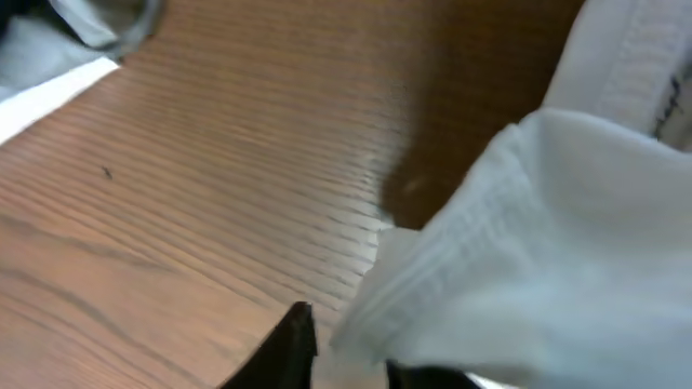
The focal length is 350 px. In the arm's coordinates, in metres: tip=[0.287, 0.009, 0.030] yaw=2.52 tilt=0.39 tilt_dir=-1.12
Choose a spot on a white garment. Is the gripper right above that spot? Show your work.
White garment: at (532, 295)
Going straight down, the gripper lands at: (382, 259)
Offset right in the image ≈ 0.048 m
Offset up in the image ≈ 0.005 m, ignoring height (the point only appears below the landing spot because of the viewpoint)
Image right, in the arm's axes = (cos(yaw), sin(yaw)) = (cos(2.52), sin(2.52)) = (-0.813, 0.582)
Image up, in the arm's axes = (-sin(yaw), cos(yaw)) = (-0.582, -0.813)
Move = offset right × image right + offset up × image up = 0.048 × (-0.813, 0.582) + 0.005 × (-0.582, -0.813) = (-0.042, 0.024) m
Target = tip + move = (0.287, 0.009) + (-0.042, 0.024) = (0.245, 0.033) m
Length of the move = √((-0.042)² + 0.024²) = 0.048 m
Lined up (within 0.02 m)? 0.048 ≥ 0.02, so no
